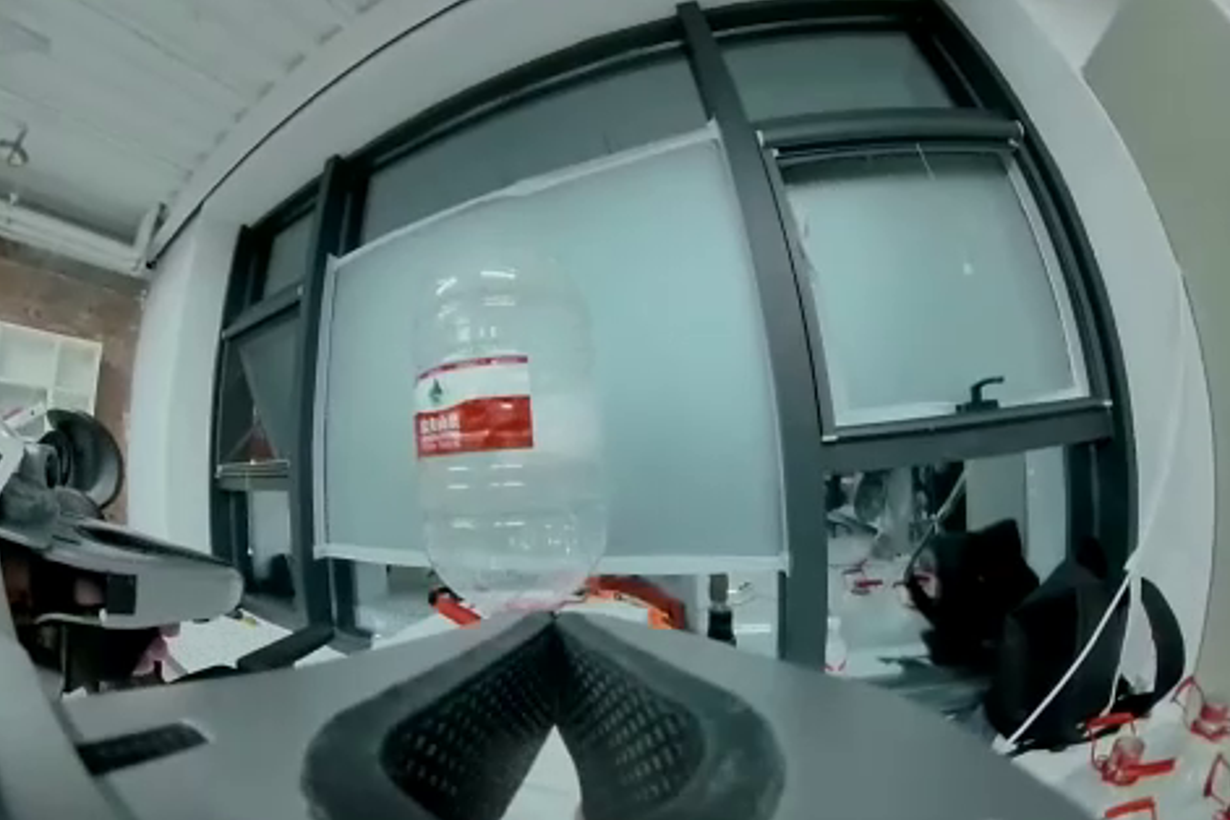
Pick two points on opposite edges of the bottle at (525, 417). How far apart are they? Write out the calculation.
Physical span ≈ 20.7 cm
Opposite edges: (417, 427), (597, 411)
Apparent span = √((597 − 417)² + (427 − 411)²) = 181 px
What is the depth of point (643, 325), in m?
1.01
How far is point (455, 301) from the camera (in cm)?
44.7
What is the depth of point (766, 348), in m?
0.89
